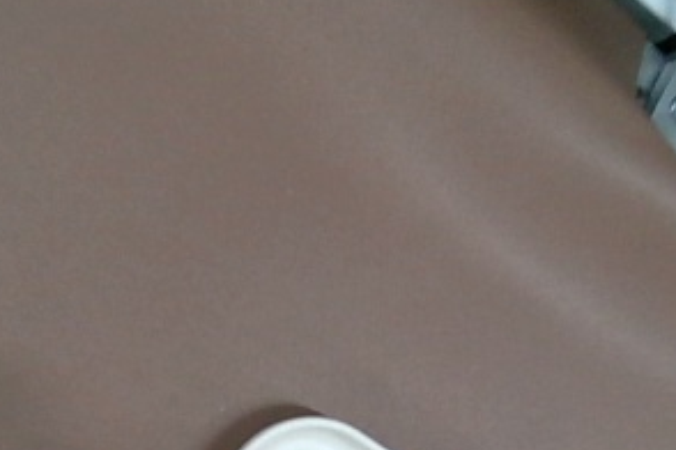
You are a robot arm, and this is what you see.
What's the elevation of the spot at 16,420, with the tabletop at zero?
0.0 inches.

